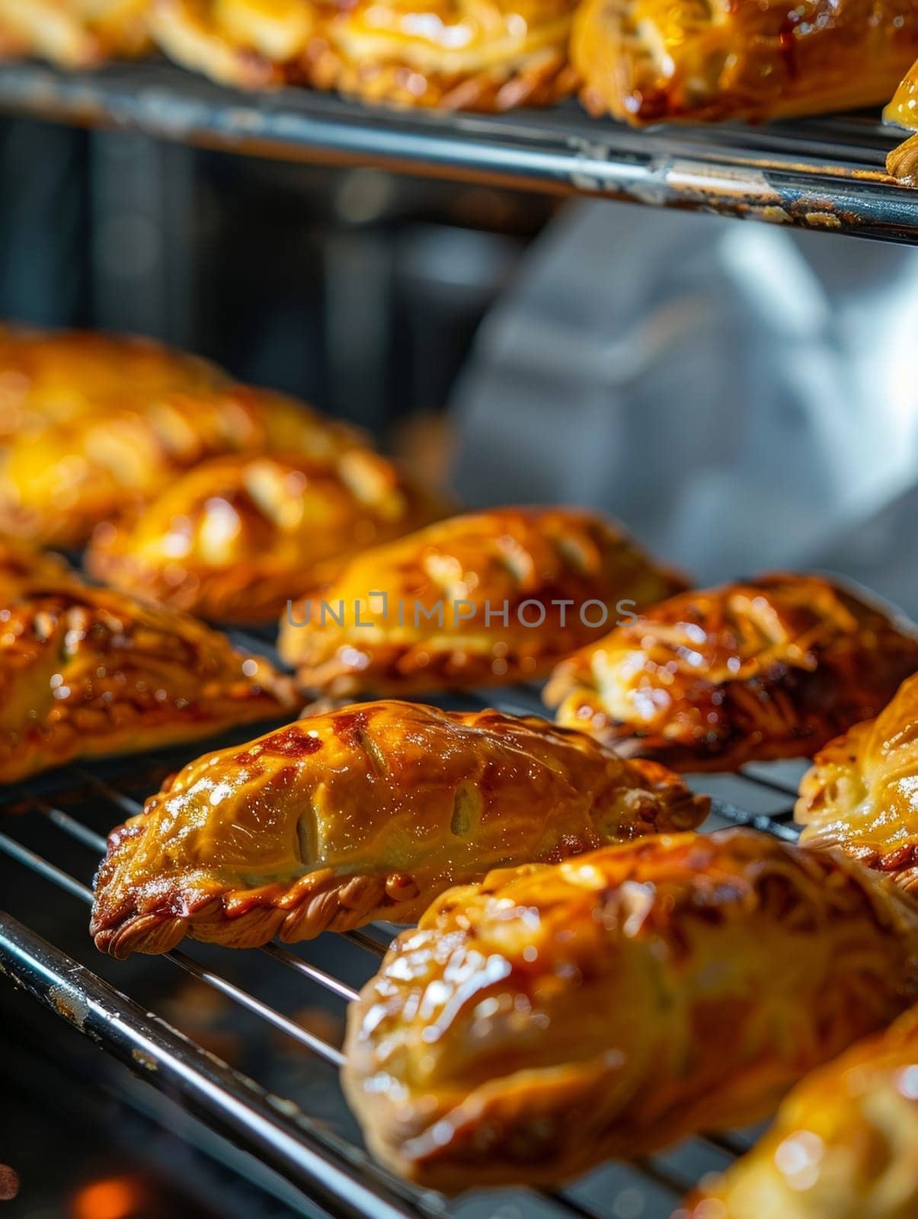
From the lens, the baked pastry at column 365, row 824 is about 49.7 centimeters away.
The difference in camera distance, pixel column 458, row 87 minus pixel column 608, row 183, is 9.2 centimeters.
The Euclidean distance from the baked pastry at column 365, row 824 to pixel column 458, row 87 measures 22.9 centimeters.
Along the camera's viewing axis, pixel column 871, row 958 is 43.9 centimeters out.
